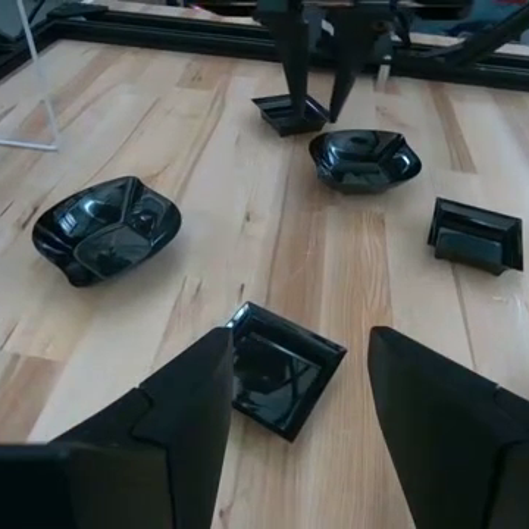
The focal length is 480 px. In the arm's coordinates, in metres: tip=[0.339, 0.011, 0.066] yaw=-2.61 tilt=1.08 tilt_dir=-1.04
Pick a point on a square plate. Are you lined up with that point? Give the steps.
Square plate: pixel (284, 368)
Going straight down, the gripper lands at: (285, 509)
Gap right in the image ≈ 0.001 m
Gap up in the image ≈ 0.068 m
Image right, in the arm's axes = (cos(yaw), sin(yaw)) = (cos(-2.61), sin(-2.61)) = (-0.862, -0.507)
Image up, in the arm's axes = (-sin(yaw), cos(yaw)) = (0.507, -0.862)
Move = gap right × image right + gap up × image up = 0.001 × (-0.862, -0.507) + 0.068 × (0.507, -0.862) = (0.034, -0.059) m
Target = tip + move = (0.339, 0.011) + (0.034, -0.059) = (0.373, -0.048) m
Distance to move = √(0.034² + (-0.059)²) = 0.068 m
Lined up (within 0.02 m)? 0.068 ≥ 0.02, so no
